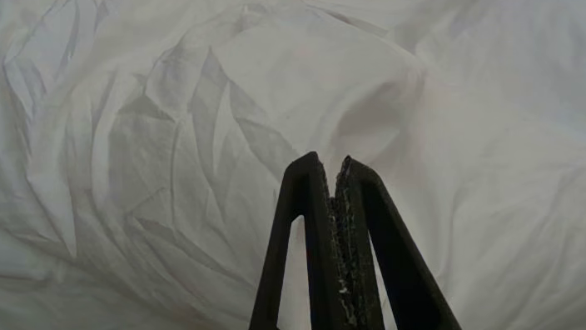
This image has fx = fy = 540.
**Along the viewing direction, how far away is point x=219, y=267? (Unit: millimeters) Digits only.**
257

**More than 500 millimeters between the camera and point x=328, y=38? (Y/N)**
N

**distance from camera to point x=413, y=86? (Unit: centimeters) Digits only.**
29.5

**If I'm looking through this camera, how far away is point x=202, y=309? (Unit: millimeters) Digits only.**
277

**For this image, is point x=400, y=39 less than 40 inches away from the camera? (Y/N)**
Y

